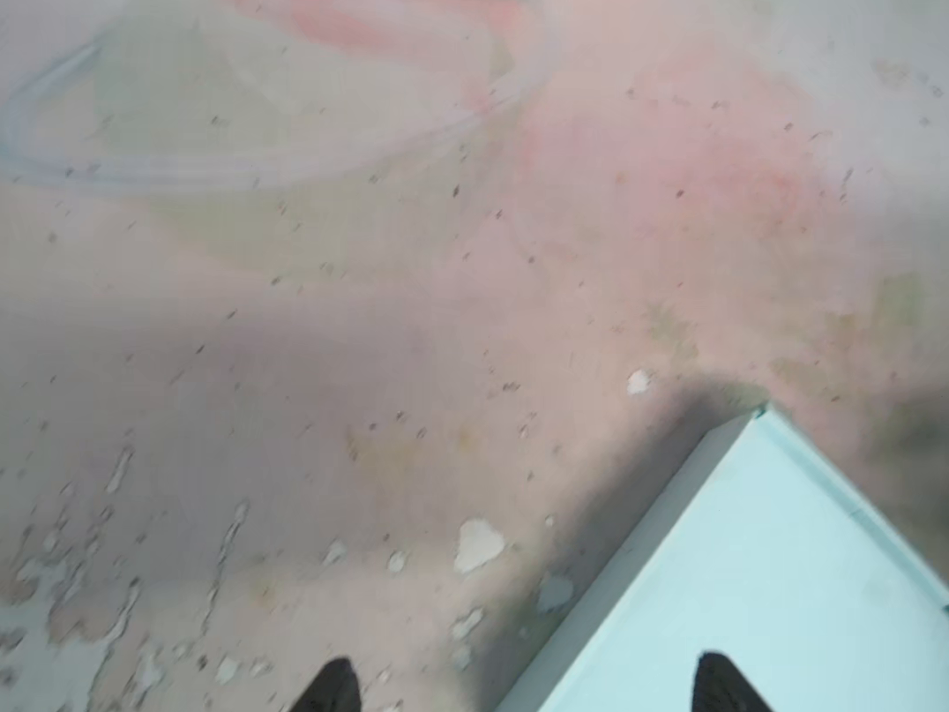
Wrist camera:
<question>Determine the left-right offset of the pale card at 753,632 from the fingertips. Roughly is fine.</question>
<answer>3 inches right.</answer>
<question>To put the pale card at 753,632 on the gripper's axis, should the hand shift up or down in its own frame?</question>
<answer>Down.</answer>
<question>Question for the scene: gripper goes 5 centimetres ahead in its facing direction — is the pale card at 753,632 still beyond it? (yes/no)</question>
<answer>Yes.</answer>
